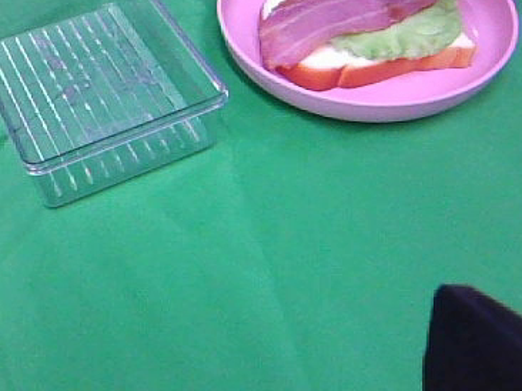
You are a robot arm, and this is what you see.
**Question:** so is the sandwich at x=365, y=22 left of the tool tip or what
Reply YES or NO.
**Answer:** NO

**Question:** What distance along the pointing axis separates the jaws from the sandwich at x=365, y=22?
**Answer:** 0.395 metres

